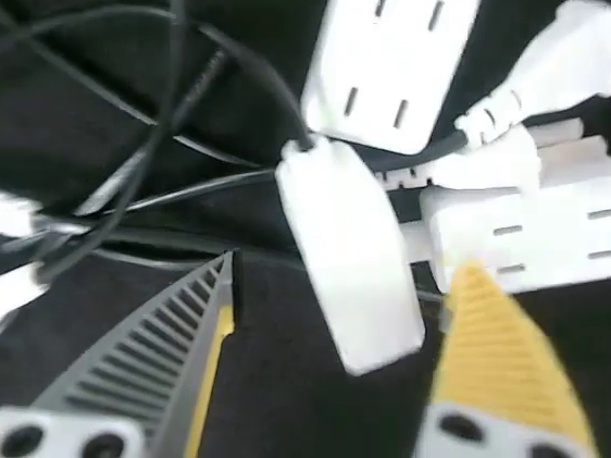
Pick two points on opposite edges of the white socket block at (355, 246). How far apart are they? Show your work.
Physical size ≈ 2.2 cm
Endpoints: (305, 266), (400, 229)
Size in the image = √((400 - 305)² + (266 - 229)²) = 102 px
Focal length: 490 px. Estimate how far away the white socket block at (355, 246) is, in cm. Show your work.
Depth = focal length × physical size / size in the image = 490 × 2.2 / 102 = 10.6 cm
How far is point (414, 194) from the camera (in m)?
0.135
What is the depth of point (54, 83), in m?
0.124
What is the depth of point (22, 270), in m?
0.135
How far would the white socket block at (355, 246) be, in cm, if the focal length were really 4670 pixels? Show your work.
Depth = focal length × physical size / size in the image = 4670 × 2.2 / 102 = 100.7 cm
